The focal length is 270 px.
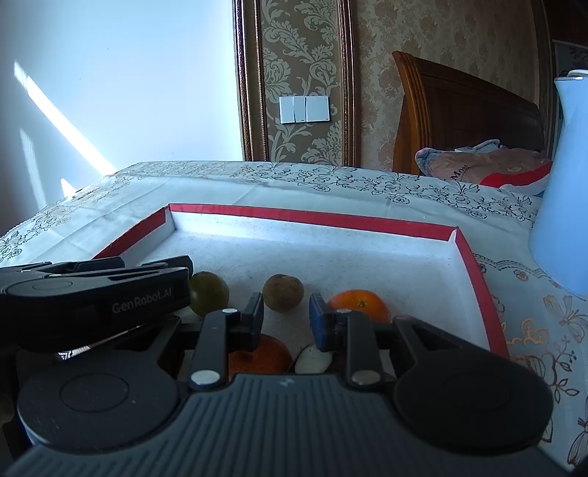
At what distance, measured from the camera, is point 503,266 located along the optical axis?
213mm

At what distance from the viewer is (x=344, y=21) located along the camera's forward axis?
721 millimetres

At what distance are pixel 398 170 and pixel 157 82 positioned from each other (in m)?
0.972

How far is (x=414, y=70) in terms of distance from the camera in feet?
2.821

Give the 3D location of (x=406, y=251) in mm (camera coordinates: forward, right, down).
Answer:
(237, 112, 17)

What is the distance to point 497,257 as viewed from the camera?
0.227 metres

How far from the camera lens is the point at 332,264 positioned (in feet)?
0.780

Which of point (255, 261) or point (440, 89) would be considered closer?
point (255, 261)

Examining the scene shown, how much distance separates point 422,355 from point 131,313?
0.105m

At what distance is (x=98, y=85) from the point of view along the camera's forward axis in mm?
624

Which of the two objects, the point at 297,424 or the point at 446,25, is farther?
the point at 446,25

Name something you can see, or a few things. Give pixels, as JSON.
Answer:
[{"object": "pale blue vessel", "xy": [562, 191]}]

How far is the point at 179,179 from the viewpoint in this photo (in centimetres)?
49.6

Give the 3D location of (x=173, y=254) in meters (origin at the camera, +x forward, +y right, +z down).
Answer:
(0.268, -0.118, 0.022)

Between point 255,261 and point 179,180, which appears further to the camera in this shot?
point 179,180

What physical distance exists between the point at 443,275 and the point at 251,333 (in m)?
0.191

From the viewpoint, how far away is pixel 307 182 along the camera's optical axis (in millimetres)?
439

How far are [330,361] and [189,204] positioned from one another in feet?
0.782
